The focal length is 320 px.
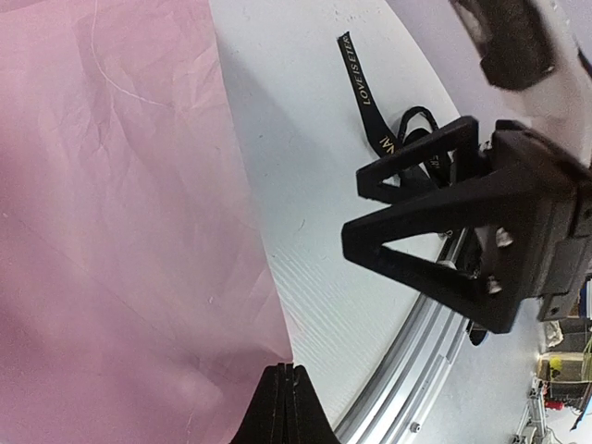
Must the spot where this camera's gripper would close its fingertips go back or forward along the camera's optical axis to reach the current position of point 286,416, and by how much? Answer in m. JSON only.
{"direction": "back", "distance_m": 0.026}

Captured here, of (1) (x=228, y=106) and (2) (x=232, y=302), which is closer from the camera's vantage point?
(2) (x=232, y=302)

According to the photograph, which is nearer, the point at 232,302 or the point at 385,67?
the point at 232,302

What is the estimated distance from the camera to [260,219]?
0.222 m

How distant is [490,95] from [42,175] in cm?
57.7

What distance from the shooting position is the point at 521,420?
0.448m

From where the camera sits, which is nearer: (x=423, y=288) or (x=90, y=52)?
(x=423, y=288)

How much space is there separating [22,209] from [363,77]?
13.09 inches

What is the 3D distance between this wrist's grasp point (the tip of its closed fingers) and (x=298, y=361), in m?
0.137

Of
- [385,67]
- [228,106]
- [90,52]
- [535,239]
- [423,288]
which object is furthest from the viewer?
[385,67]

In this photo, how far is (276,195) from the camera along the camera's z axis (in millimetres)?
233

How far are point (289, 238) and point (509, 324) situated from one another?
0.531 ft

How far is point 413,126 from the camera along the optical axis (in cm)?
35.5

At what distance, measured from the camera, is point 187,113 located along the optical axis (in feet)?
0.662

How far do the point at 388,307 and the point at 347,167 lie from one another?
13.6 centimetres

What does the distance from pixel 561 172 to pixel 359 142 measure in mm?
225

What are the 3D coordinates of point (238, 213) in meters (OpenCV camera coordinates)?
(-0.034, -0.002, 0.212)

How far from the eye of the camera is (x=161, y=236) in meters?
0.177

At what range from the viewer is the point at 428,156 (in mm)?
160

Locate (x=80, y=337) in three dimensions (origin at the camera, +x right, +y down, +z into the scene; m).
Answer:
(-0.113, 0.066, 0.137)

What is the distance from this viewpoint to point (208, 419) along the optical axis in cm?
16.8

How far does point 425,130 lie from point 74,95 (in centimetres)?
37.3

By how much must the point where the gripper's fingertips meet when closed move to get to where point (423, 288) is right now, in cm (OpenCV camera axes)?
(5.4, -2.3, 2.3)

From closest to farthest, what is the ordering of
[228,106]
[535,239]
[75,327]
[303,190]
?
[535,239] → [75,327] → [228,106] → [303,190]

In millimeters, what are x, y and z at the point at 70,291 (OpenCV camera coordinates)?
(-118, 41, 140)

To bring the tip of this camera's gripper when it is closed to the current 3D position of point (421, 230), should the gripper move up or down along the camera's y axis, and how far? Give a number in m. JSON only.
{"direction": "up", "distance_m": 0.047}

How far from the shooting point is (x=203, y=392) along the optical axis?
0.557 feet
